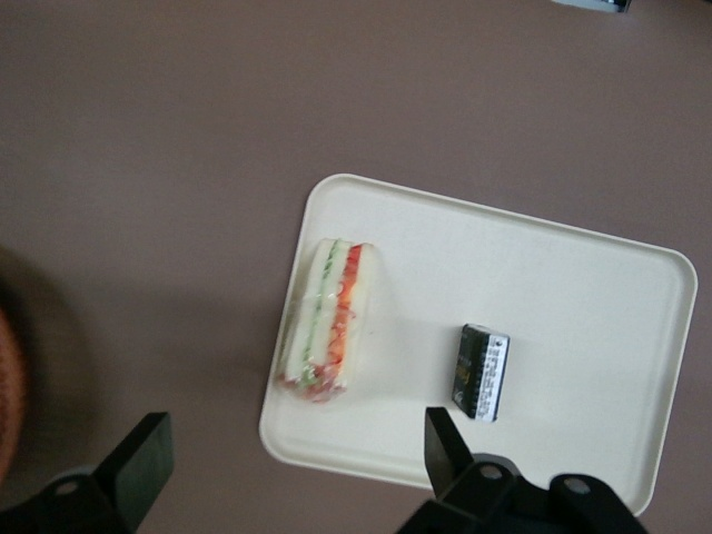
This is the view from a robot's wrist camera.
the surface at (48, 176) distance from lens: 39 cm.
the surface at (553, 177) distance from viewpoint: 41 cm.
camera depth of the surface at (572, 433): 41 cm.
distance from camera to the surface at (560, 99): 41 cm.
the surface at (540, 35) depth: 41 cm.
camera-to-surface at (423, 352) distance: 40 cm.
